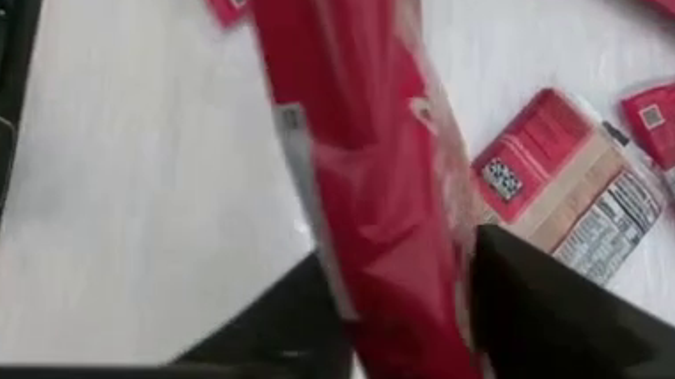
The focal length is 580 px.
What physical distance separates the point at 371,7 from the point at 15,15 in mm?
310

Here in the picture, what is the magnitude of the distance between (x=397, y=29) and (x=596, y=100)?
0.336 metres

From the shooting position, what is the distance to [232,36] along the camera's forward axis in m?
0.320

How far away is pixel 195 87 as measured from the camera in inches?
12.28

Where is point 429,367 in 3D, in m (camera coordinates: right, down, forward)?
(0.012, 0.022, 0.074)

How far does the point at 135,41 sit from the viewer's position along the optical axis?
1.015 feet

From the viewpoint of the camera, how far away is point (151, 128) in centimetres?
30.5

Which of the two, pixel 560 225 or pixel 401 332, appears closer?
pixel 401 332

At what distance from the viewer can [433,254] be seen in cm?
6.8

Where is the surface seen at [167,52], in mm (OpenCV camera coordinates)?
(-93, -75, 312)

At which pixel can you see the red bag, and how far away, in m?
(356, 165), 0.065 m

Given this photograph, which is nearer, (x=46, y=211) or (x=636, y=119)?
(x=46, y=211)

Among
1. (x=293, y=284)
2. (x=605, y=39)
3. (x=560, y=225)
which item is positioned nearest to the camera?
(x=293, y=284)

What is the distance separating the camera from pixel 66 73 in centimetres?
30.0

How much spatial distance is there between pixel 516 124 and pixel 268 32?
0.295 m

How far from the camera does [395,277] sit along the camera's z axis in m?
0.068

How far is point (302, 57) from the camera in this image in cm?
6.2

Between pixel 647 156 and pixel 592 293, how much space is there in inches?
12.51
